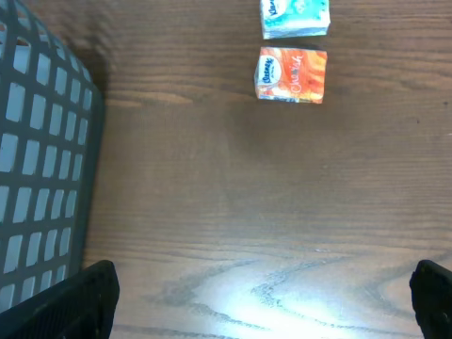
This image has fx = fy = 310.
Input: from the fingertips, is the orange pack at 291,69 under 60 cm away
Return a boolean.
Output: True
Input: The small teal-green packet at 293,18 sideways from the fingers: how far? Round it.
Output: 4 cm to the right.
Input: Along the approach direction, how far must the gripper still advance to reach the small teal-green packet at 293,18? Round it.
Output: 30 cm.
